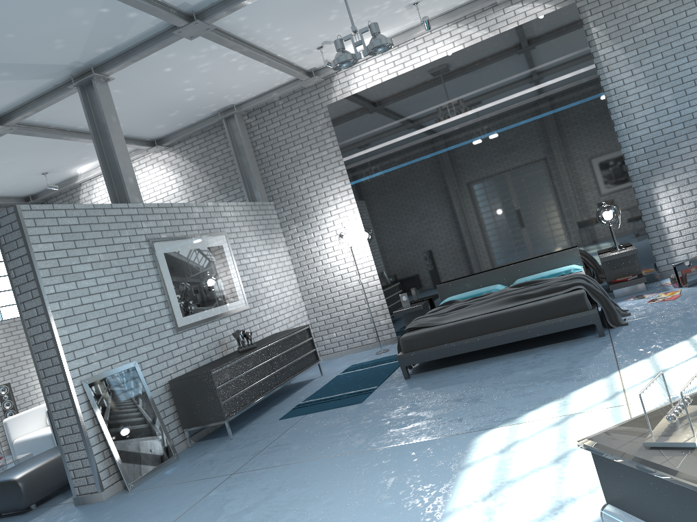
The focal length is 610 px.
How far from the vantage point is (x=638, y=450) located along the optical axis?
122 cm

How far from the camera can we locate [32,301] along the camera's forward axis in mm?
4956

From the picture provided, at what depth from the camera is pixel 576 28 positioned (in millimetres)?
7303

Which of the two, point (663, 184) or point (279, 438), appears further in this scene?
point (663, 184)

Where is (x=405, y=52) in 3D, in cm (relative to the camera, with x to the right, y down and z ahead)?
(78, -282, 820)

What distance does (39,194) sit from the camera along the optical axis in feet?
34.2

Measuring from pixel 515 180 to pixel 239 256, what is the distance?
3.66 metres

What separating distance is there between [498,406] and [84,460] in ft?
10.9

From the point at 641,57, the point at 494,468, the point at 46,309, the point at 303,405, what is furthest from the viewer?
the point at 641,57

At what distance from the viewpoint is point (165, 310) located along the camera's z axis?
6.21m

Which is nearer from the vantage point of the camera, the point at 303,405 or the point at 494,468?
the point at 494,468

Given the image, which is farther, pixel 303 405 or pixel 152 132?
pixel 152 132

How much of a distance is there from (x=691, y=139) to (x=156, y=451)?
6.76m

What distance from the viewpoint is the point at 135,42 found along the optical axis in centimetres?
606

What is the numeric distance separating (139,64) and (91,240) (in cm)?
220

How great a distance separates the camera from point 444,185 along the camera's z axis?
804 cm

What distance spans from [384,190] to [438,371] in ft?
10.4

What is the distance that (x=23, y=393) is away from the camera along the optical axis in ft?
31.6

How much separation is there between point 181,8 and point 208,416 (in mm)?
3843

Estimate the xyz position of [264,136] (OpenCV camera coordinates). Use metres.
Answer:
(-1.26, -1.85, 9.06)

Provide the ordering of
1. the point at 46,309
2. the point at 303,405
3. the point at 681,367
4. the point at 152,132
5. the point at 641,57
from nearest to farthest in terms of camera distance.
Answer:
the point at 681,367, the point at 46,309, the point at 303,405, the point at 641,57, the point at 152,132

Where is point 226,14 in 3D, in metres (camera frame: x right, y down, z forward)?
(-1.16, -2.35, 5.77)

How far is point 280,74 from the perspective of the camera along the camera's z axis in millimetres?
8195
